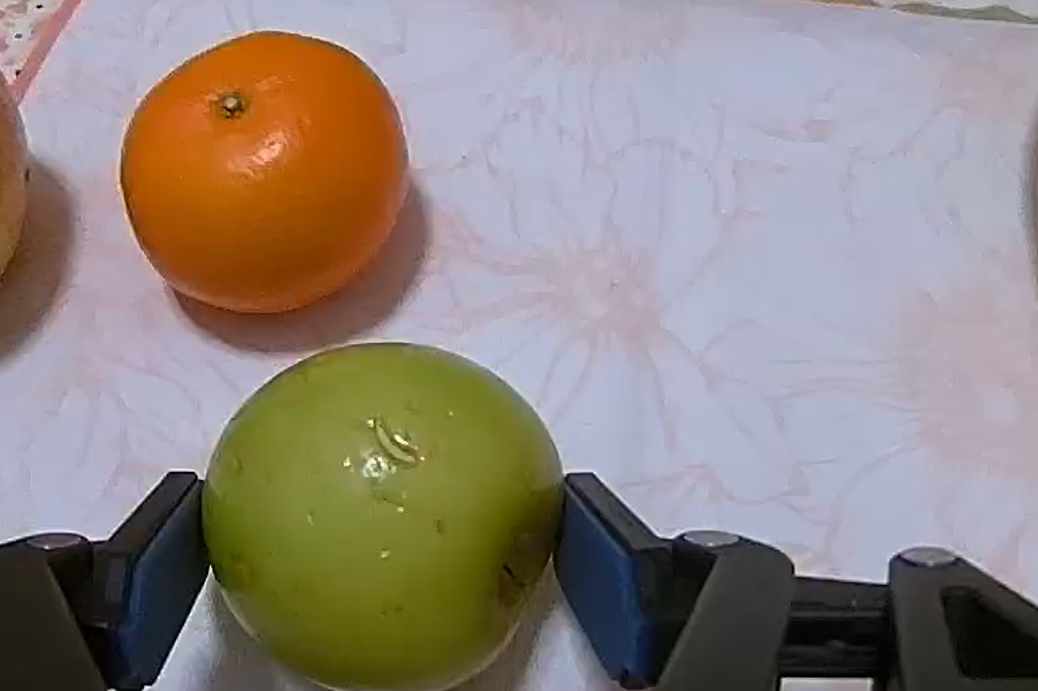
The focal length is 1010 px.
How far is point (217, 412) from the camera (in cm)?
19.7
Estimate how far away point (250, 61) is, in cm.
19.2
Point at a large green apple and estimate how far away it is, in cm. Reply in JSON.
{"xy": [386, 487], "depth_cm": 12.1}
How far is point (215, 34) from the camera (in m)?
0.264
